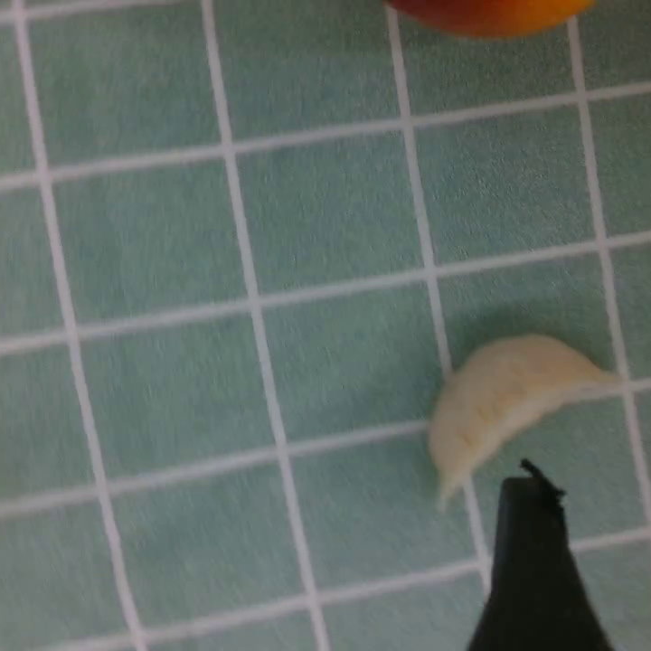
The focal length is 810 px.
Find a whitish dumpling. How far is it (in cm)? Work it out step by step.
Pixel: (504, 398)
Edge pixels: (428, 448), (575, 350)
Size in pixels = √((575 − 428)² + (448 − 350)²) = 177 px
Physical size ≈ 4.9 cm
Depth = focal length × physical size / size in pixels = 810 × 4.9 / 177 = 22.4 cm
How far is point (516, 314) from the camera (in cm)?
22.7
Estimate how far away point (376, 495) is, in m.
0.23
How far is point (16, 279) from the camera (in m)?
0.22
